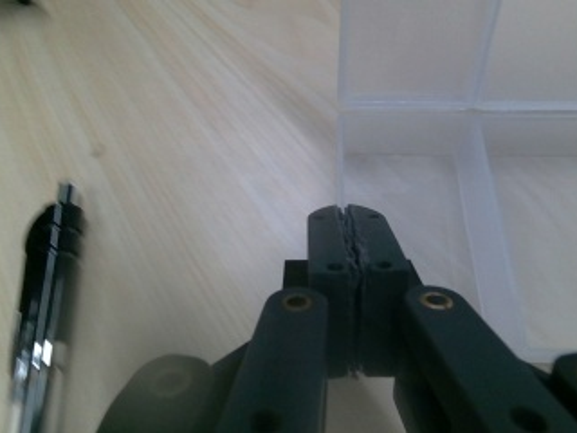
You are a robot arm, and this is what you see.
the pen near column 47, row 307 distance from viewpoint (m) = 0.112
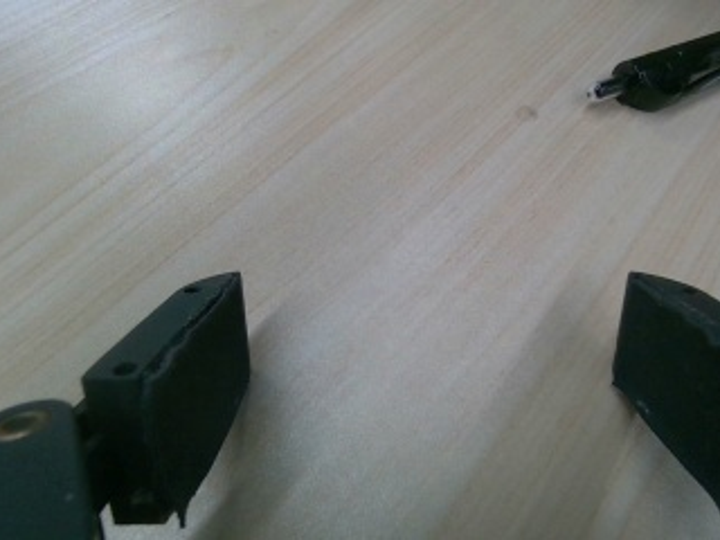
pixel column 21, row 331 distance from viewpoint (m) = 0.112
